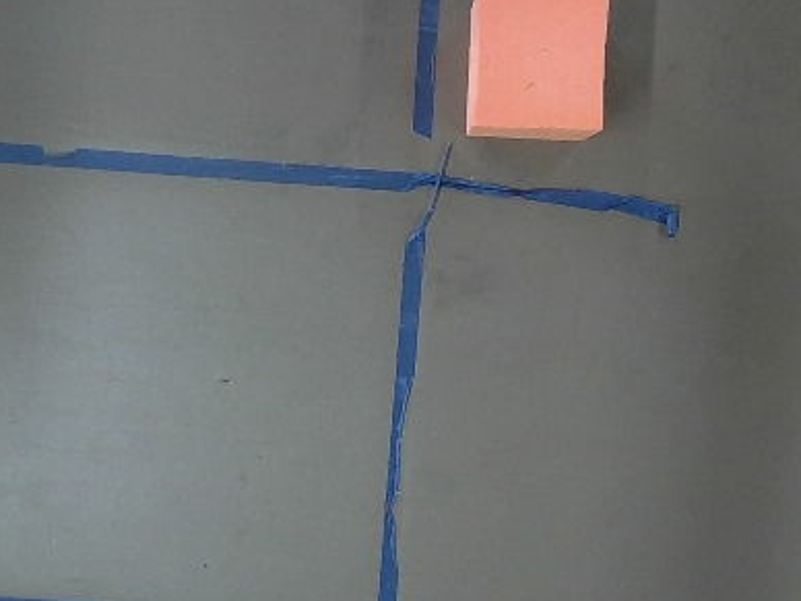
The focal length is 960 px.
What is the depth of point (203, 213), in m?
0.486
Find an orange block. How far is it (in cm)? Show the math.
Position in the image: (539, 40)
Endpoints: (469, 60), (603, 67)
Apparent span = √((603 − 469)² + (67 − 60)²) = 134 px
Actual span ≈ 5.9 cm
Distance from the camera = focal length × actual span / apparent span = 960 × 5.9 / 134 = 42.3 cm
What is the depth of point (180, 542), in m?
0.505
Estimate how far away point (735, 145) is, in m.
0.491
